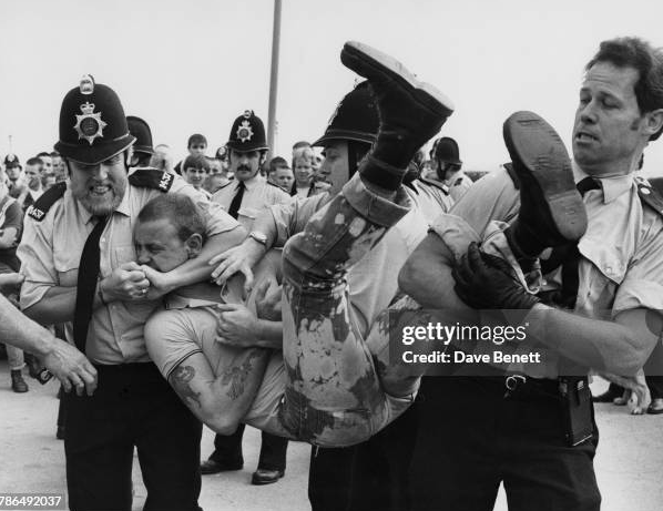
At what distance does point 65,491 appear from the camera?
16.1ft

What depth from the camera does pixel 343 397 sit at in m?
2.12

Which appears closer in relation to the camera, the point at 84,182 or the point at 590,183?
the point at 590,183

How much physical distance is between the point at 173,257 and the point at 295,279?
135 cm

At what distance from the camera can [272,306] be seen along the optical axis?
301 centimetres

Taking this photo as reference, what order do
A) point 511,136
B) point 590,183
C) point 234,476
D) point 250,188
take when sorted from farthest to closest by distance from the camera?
point 250,188, point 234,476, point 590,183, point 511,136

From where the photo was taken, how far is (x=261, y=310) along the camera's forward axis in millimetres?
3011

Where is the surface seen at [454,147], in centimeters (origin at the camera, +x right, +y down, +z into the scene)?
(136, -120, 987)

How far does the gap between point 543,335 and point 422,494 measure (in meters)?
0.69

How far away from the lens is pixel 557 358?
2.46m

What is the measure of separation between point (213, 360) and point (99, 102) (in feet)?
3.46

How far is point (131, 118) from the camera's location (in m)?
6.46

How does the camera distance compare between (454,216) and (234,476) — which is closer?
(454,216)

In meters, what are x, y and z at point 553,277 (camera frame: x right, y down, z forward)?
(0.61, 0.06, 2.43)

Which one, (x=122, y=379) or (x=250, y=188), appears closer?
(x=122, y=379)

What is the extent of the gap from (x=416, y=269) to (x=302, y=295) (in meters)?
0.48

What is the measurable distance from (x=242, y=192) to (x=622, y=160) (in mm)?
4719

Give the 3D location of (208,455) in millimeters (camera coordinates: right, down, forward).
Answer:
(-765, 1247, 5537)

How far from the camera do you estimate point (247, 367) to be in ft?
9.62

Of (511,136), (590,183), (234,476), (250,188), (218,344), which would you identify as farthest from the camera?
(250,188)

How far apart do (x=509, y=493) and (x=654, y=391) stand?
4790mm

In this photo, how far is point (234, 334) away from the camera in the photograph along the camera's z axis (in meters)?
2.94

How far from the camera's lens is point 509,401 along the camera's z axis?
8.28 ft
